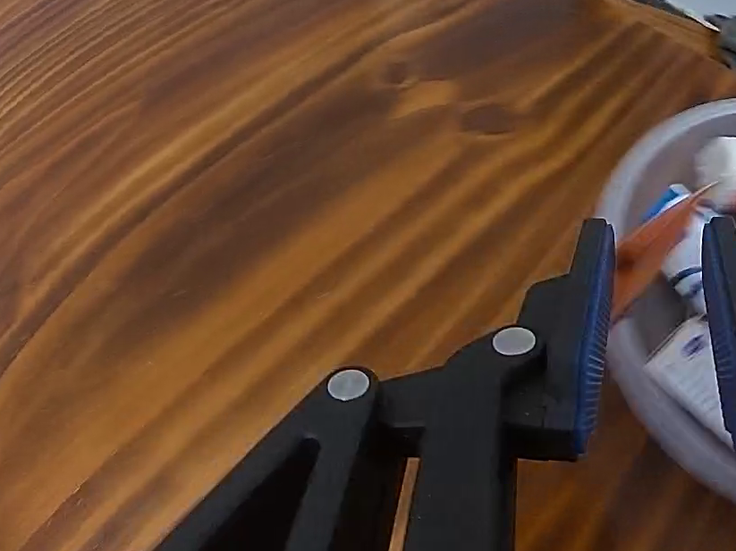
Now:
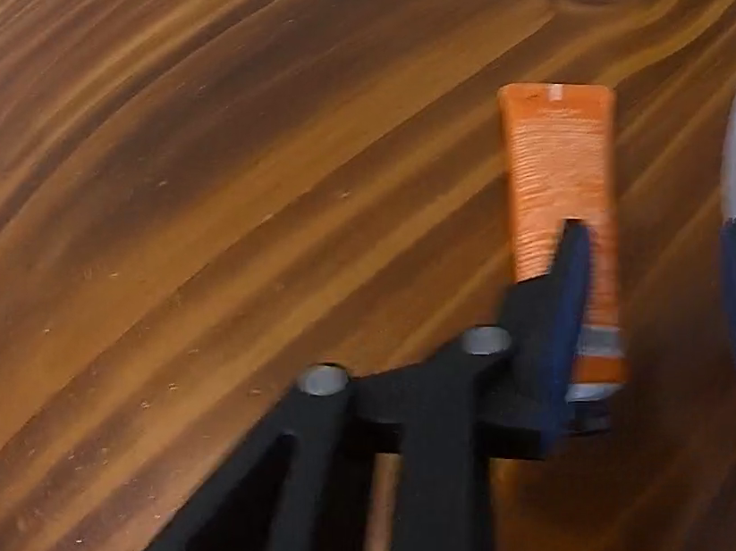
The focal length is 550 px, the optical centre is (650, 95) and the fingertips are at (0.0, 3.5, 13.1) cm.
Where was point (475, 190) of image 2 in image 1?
[418, 285]
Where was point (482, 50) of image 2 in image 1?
[416, 173]
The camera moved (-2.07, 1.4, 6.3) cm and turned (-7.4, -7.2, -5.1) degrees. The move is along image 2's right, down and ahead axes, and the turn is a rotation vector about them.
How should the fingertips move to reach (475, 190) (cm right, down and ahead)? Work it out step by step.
Match in image 1: (418, 285)
Lens distortion: too large to triangulate
Estimated depth ≈ 16.2 cm
Right of the camera ≈ -5.4 cm
Down from the camera ≈ 2.9 cm
From the fingertips = (right, down, depth) − fingertips = (-5.4, 2.9, 16.2) − (0.0, 3.5, 13.1) = (-5.4, -0.6, 3.1) cm
Between the fingers? no
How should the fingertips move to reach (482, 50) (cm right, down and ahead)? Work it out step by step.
Match in image 1: (416, 173)
Lens distortion: too large to triangulate
Estimated depth ≈ 19.6 cm
Right of the camera ≈ -6.2 cm
Down from the camera ≈ -1.7 cm
From the fingertips = (right, down, depth) − fingertips = (-6.2, -1.7, 19.6) − (0.0, 3.5, 13.1) = (-6.2, -5.2, 6.5) cm
Between the fingers? no
